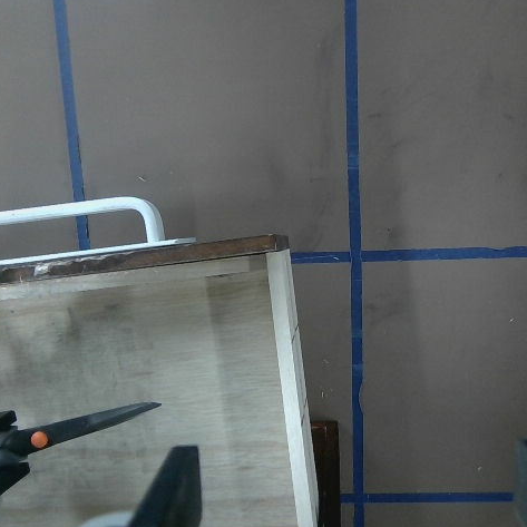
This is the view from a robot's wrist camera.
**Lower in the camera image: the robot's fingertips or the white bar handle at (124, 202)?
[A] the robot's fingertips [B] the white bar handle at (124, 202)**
A

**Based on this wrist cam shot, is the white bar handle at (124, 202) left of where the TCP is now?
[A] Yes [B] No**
A

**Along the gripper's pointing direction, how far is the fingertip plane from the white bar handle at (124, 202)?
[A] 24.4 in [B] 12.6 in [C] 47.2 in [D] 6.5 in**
D

